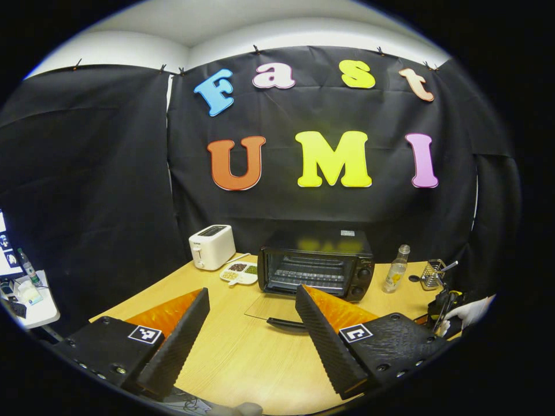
> As seen in the photo, which lies farther from the camera: the door handle at pixel 285,323 or point 124,251?
Point 124,251
> Give me the direct distance from the door handle at pixel 285,323 to point 124,251.
811 millimeters
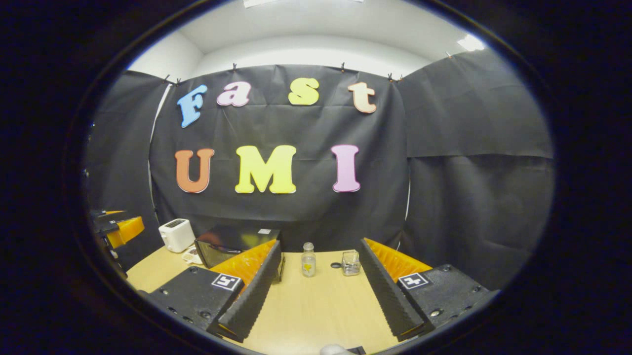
> As seen in the photo, which lies farther from the camera: the bottle at pixel 308,260 or point 212,207?
Point 212,207
> Give me the direct distance from the bottle at pixel 308,260 to point 345,199.
459 millimeters
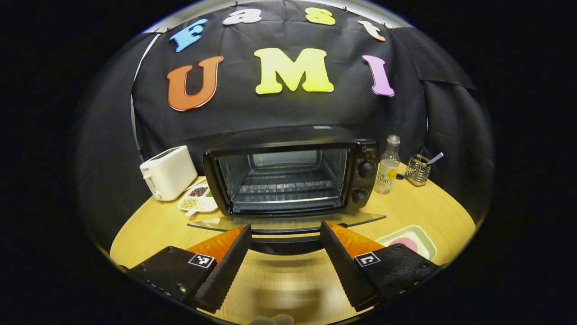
> As seen in the photo, which lies farther from the camera: the electric oven at pixel 288,174 or point 234,265?
The electric oven at pixel 288,174
> Give me the direct distance from point 346,190 to the electric oven at pixel 288,174.
194 millimeters
